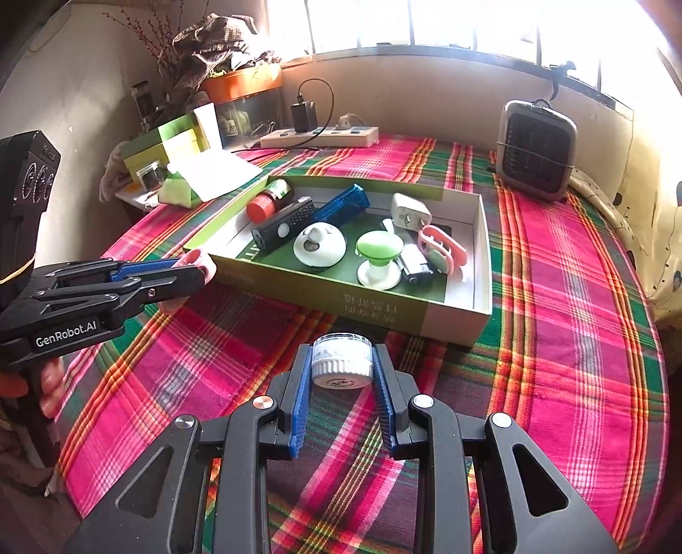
Query: The spot at pixel (274, 362) — depth?
Result: It's roughly 16.2 centimetres from the lens.
Query: The spot at pixel (302, 321) — depth?
Result: It's roughly 18.3 centimetres from the lens.
Query: The spot at pixel (510, 302) — depth?
Result: It's roughly 17.2 centimetres from the lens.
